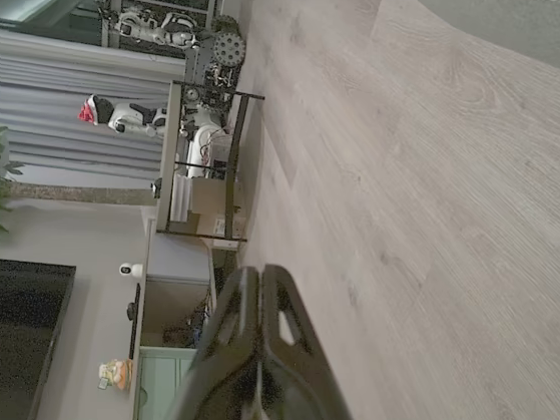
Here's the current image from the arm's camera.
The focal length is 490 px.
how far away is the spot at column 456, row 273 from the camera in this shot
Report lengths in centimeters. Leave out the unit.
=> 84.4
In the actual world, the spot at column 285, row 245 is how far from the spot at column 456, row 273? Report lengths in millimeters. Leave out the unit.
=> 1063
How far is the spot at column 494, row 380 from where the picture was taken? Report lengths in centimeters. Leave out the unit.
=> 73.4
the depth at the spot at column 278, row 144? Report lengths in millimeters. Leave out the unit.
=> 2078
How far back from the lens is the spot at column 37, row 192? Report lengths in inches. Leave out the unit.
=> 117.5
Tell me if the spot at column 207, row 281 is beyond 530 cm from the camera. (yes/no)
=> no
